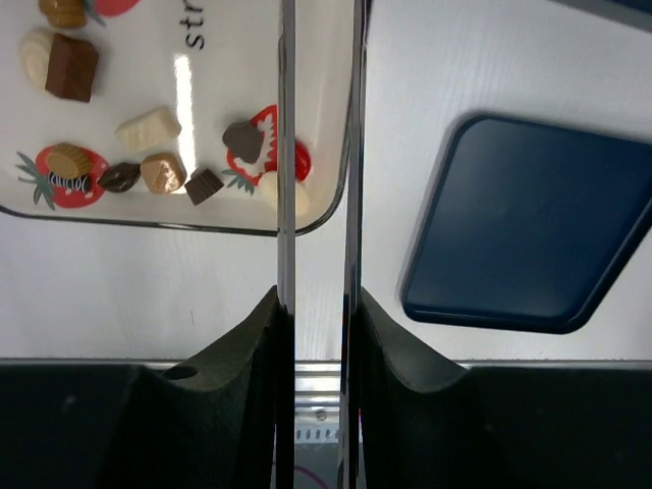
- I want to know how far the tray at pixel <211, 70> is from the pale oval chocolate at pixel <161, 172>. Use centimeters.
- Best guess: 8cm.
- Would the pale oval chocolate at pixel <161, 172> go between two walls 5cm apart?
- Yes
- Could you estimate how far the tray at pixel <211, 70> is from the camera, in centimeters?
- Roughly 25cm.
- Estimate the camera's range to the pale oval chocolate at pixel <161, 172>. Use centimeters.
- Close to 27cm.
